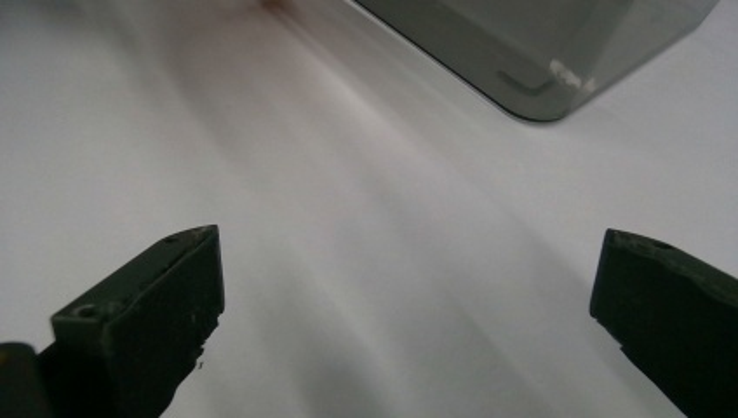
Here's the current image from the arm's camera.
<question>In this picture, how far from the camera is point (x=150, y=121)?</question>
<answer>17.7 centimetres.</answer>
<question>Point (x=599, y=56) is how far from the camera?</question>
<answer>20.3 centimetres.</answer>
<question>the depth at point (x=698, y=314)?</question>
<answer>6.3 centimetres.</answer>
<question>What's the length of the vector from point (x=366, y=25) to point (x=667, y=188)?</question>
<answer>17.0 centimetres.</answer>
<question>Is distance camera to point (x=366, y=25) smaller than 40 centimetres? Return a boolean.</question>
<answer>True</answer>
